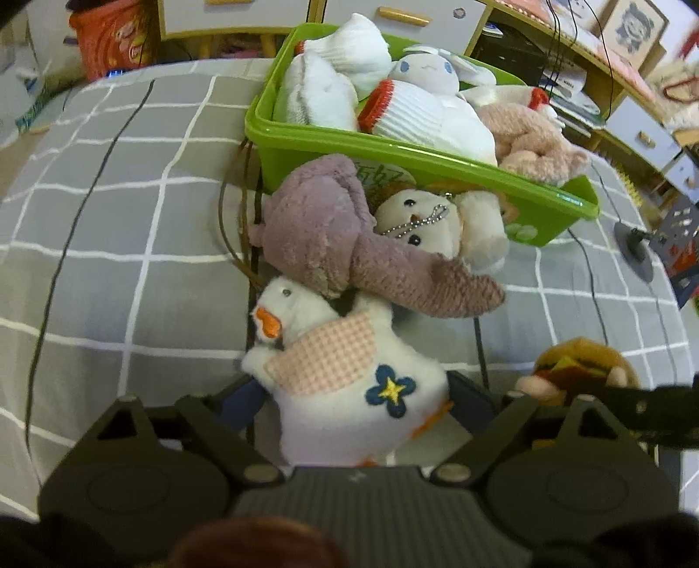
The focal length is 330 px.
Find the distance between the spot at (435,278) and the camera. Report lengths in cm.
about 13.5 centimetres
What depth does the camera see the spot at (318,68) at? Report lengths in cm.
about 16.1 centimetres
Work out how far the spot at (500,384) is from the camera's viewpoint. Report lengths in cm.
about 18.8 centimetres
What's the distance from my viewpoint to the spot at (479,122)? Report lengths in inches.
about 7.5 inches
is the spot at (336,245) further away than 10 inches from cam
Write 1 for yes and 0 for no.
0
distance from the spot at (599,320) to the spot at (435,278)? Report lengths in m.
about 0.204 metres
